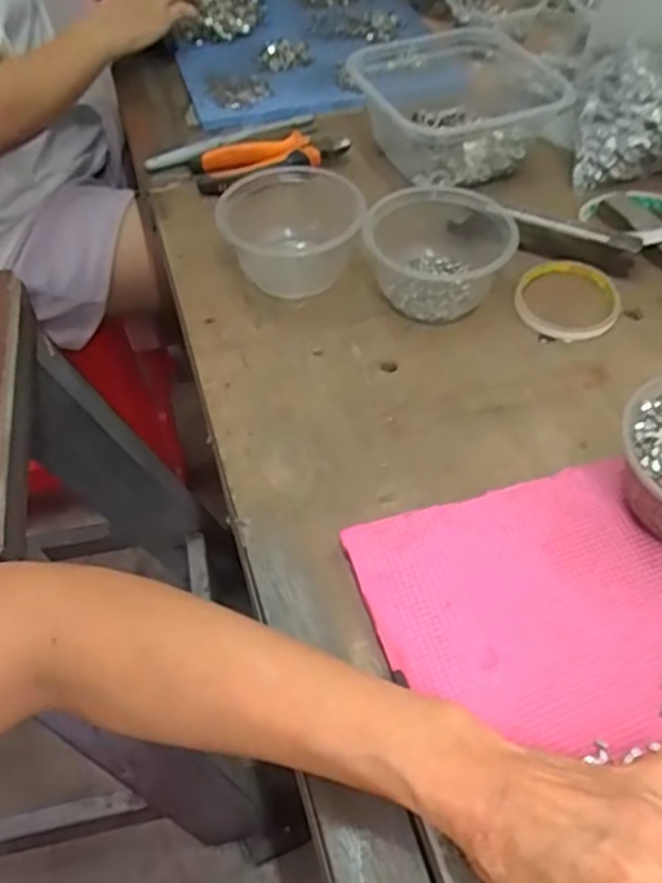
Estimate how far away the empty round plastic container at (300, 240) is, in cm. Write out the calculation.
Edges: (214, 210), (367, 210)
Real size ≈ 12.4 cm
Size in the image = 367 - 214 = 153 px
Focal length ≈ 730 px
Depth = focal length · real size / size in the image = 730 · 12.4 / 153 = 59.2 cm
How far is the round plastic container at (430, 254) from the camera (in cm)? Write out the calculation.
Edges: (362, 242), (519, 242)
Real size ≈ 12.6 cm
Size in the image = 519 - 362 = 157 px
Depth = focal length · real size / size in the image = 730 · 12.6 / 157 = 58.6 cm
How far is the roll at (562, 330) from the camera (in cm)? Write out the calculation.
Edges: (513, 301), (621, 301)
Real size ≈ 8.7 cm
Size in the image = 621 - 513 = 108 px
Depth = focal length · real size / size in the image = 730 · 8.7 / 108 = 58.8 cm
